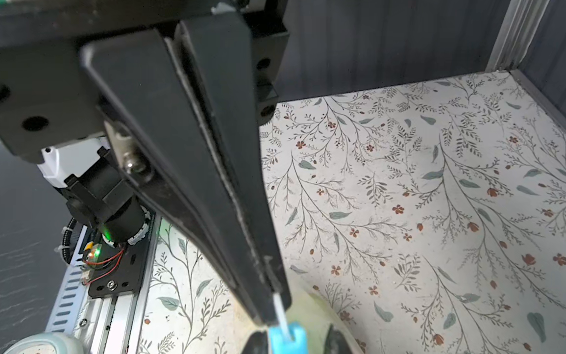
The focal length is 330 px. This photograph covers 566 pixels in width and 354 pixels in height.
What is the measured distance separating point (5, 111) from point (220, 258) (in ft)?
0.223

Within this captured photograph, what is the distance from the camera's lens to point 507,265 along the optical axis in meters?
0.432

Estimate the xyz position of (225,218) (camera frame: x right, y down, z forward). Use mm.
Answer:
(-16, 10, 91)

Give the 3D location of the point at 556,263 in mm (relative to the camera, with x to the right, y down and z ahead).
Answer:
(362, 106, 425)

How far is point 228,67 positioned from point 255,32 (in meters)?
0.038

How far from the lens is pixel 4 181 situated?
0.637m

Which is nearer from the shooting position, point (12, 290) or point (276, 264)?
point (276, 264)

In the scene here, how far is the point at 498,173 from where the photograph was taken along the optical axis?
52.1 centimetres

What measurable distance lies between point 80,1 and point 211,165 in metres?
0.051

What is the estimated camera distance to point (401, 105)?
0.648 meters

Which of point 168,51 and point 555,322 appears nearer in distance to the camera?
point 168,51

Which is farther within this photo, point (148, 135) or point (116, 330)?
point (116, 330)

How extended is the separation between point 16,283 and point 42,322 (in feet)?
0.290

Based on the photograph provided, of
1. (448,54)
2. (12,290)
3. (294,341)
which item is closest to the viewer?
(294,341)

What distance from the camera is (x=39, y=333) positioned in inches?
16.62

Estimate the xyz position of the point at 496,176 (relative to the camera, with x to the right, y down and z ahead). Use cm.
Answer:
(34.4, -0.1, 51.8)

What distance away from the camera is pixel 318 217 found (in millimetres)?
511

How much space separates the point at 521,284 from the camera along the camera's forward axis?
1.361ft

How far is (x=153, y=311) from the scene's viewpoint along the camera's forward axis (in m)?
0.454

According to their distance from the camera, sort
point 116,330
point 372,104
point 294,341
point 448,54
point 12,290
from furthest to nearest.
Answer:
point 448,54, point 372,104, point 12,290, point 116,330, point 294,341

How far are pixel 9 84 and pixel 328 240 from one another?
0.437 metres

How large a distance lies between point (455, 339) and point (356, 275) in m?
0.131

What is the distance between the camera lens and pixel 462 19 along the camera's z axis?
65.3cm
